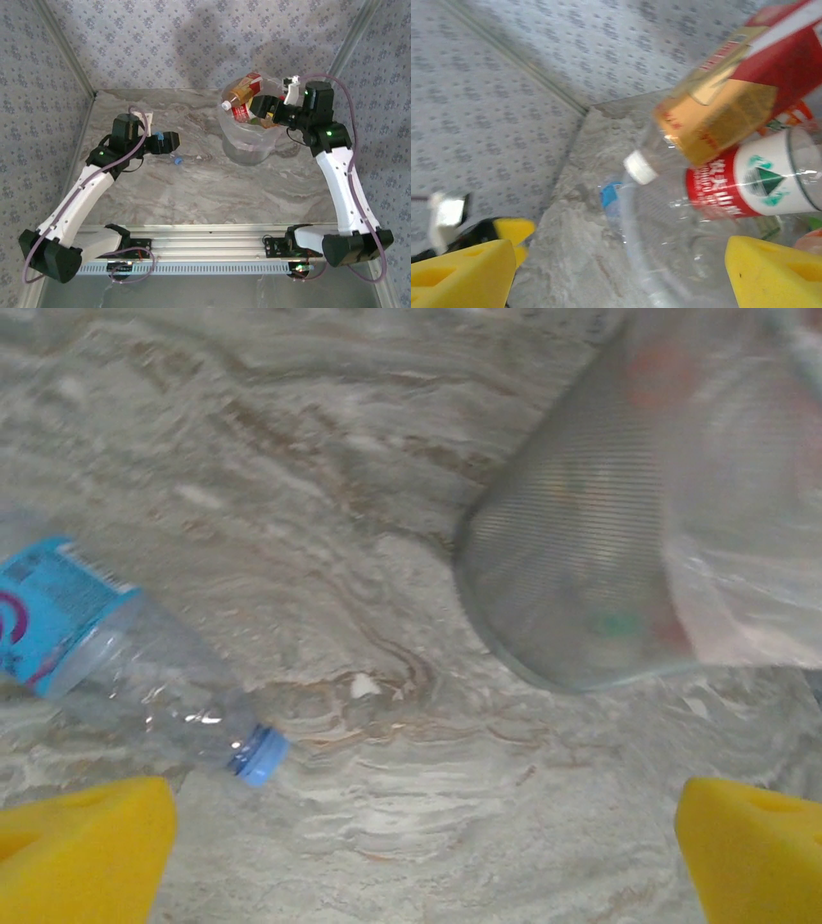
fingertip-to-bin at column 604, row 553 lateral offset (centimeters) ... right: 10.9
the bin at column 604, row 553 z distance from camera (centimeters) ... 30.3
